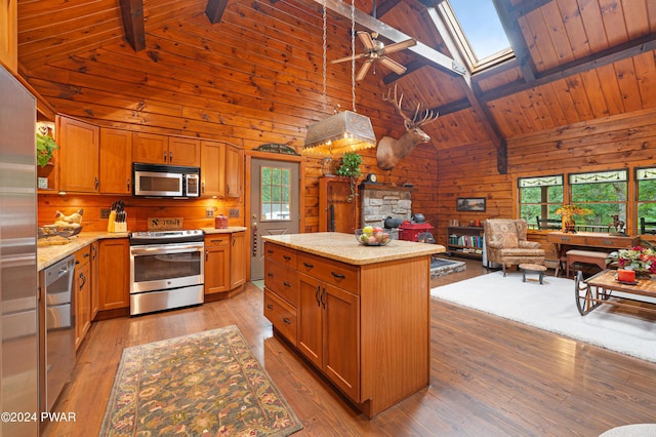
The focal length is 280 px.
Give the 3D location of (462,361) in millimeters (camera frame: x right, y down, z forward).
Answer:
(1105, 1172, 2283)

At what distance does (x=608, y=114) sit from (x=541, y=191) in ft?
5.60

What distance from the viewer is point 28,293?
4.22 feet

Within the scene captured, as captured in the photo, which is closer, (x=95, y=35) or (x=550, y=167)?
(x=95, y=35)

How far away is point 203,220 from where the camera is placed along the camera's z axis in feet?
14.1

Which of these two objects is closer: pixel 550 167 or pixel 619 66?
pixel 619 66

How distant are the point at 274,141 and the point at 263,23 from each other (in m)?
2.06

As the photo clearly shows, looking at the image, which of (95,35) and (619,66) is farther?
(619,66)

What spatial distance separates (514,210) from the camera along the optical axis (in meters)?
6.41

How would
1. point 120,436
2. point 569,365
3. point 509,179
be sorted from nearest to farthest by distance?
point 120,436
point 569,365
point 509,179

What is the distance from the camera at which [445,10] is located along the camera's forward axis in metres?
5.14

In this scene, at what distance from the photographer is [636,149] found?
4852 millimetres

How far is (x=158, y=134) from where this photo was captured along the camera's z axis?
3.61m

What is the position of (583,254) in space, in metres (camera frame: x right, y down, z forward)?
(4.28, 0.61, 4.66)

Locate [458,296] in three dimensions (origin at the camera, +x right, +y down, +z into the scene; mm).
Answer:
(1830, 1098, 3900)

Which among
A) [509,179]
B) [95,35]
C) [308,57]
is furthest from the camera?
[509,179]

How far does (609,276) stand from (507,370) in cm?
236

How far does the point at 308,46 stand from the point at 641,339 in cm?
623

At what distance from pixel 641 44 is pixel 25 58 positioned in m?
7.97

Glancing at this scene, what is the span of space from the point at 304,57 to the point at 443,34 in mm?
2665

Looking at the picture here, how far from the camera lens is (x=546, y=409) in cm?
171

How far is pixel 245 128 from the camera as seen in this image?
472cm

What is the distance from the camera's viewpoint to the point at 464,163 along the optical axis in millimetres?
7344
